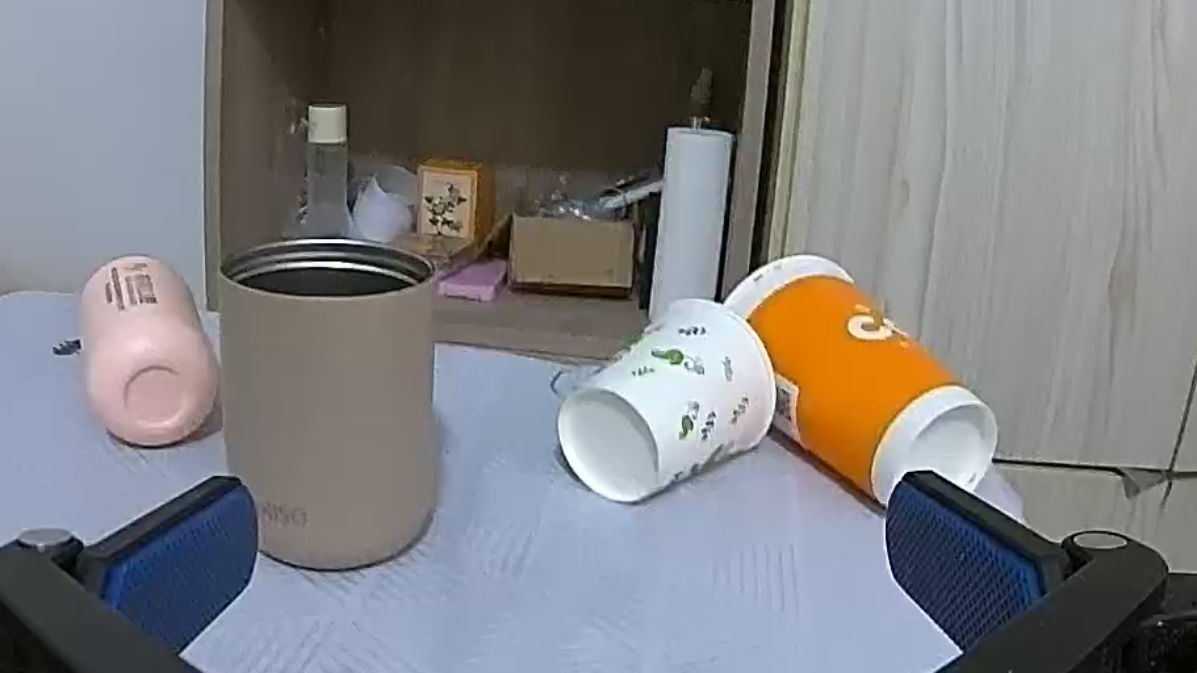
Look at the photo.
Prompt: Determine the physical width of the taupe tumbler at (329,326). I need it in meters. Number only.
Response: 0.072

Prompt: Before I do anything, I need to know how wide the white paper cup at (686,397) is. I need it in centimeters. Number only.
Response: 6.2

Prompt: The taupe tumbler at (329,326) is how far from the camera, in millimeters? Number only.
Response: 300

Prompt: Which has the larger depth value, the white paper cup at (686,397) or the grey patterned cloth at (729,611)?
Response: white paper cup

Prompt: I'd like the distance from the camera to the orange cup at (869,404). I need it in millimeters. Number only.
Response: 400

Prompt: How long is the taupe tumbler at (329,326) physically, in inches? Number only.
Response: 4.7

